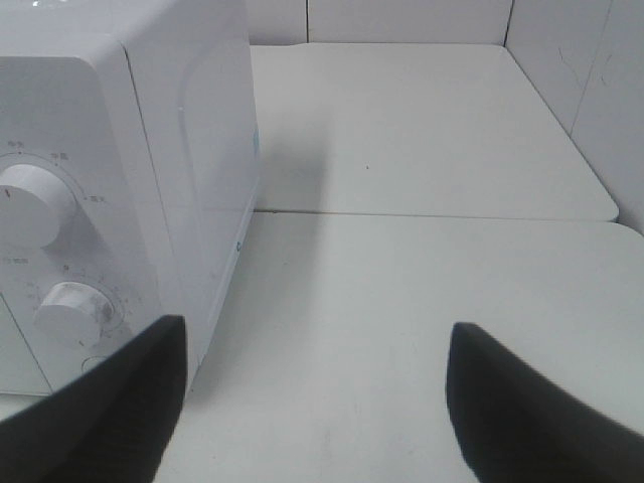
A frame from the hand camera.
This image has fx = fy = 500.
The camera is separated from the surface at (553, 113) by 0.72 meters.
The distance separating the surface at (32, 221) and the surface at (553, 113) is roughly 0.69 meters.
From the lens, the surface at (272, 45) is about 1.00 meters away.
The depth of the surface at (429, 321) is 0.42 meters.
